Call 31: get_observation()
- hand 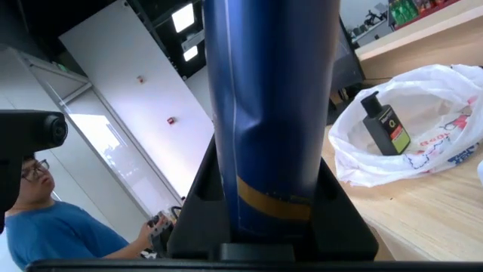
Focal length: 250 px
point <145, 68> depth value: 3.4 m
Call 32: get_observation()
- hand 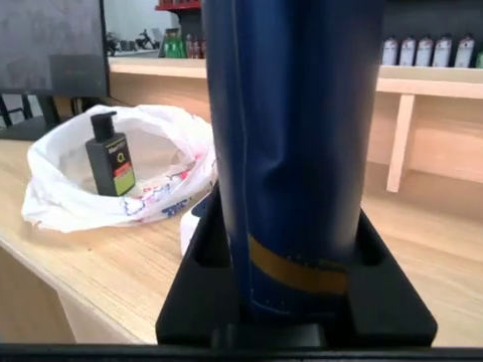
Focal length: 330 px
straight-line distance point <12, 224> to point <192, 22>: 2.1 m
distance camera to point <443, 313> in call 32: 0.3 m
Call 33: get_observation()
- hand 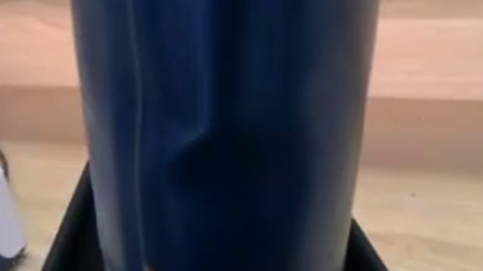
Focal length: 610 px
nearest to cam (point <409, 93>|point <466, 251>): Point <466, 251>
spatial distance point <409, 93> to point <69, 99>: 0.3 m
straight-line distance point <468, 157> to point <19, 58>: 0.5 m
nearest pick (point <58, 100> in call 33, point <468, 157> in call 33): Point <468, 157> in call 33
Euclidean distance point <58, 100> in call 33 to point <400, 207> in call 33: 0.4 m
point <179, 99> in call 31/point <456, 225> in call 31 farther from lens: Point <179, 99> in call 31
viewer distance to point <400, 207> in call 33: 0.4 m
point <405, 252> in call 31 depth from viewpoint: 0.4 m
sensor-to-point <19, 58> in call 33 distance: 0.7 m
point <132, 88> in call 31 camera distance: 3.4 m
